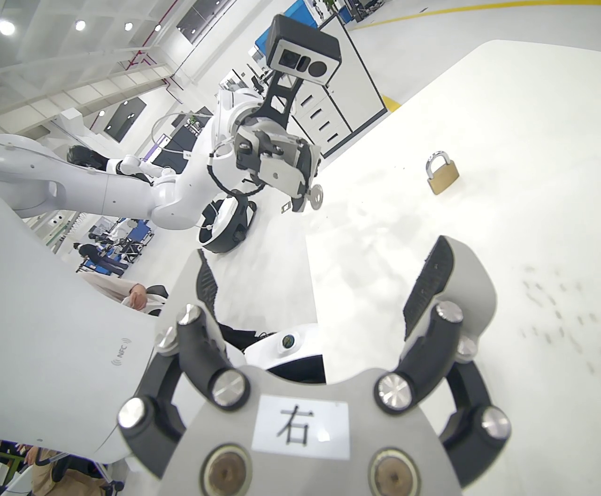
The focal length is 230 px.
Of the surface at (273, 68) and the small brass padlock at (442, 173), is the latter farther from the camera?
Yes.

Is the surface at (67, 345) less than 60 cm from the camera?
Yes.

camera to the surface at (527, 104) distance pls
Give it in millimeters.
313 mm.

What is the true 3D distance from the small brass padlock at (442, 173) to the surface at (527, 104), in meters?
0.174 m.

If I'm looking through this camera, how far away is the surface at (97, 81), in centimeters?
365.6 cm.

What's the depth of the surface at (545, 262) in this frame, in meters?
0.206 m.

